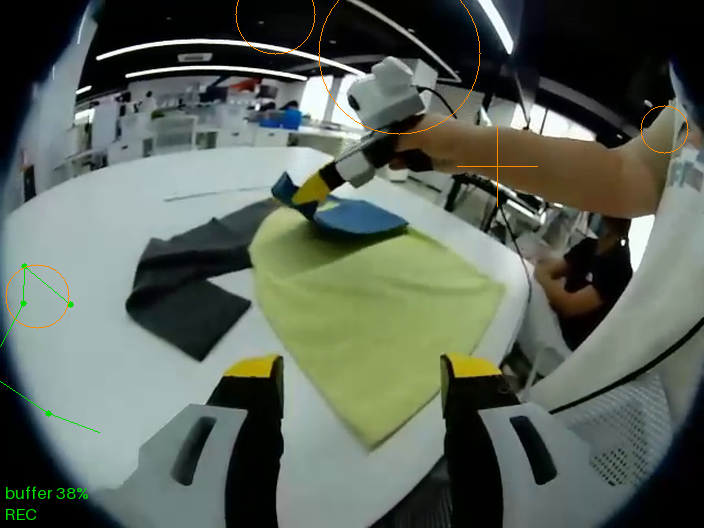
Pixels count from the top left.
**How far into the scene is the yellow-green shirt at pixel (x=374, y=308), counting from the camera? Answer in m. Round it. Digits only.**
0.26

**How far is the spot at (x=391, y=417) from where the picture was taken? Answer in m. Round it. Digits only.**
0.15

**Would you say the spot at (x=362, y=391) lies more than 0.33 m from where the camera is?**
no

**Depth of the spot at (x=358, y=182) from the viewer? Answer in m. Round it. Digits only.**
0.23

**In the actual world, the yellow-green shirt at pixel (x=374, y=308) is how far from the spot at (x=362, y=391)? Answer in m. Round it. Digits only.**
0.10

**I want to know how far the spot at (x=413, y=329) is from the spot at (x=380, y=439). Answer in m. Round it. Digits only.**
0.13

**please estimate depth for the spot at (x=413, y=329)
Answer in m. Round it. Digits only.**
0.24

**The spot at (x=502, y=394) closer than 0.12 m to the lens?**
yes

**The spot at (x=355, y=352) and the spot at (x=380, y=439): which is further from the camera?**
spot at (x=355, y=352)

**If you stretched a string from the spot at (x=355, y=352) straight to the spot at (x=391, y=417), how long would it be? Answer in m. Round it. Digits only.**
0.07

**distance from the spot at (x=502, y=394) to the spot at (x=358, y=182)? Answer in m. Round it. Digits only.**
0.22

